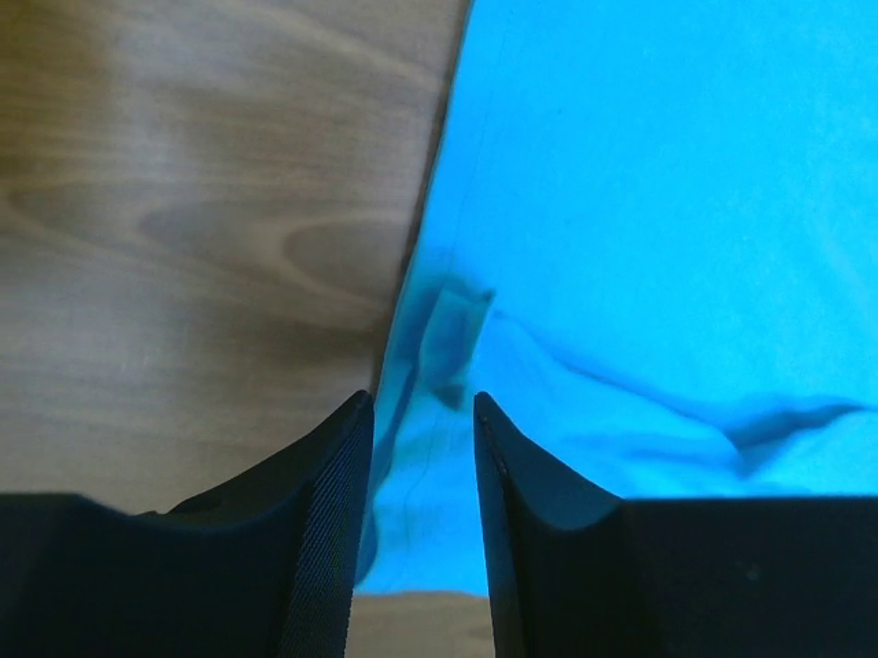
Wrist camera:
does the gripper's pointing line pass within 4.2 centimeters of the cloth at 645,263
[a] No
[b] Yes
[a]

How far should I advance the hand so its fingertips are level with the cloth at 645,263?
[a] 1.3 centimeters
[b] 5.7 centimeters
[c] 2.7 centimeters
[b]

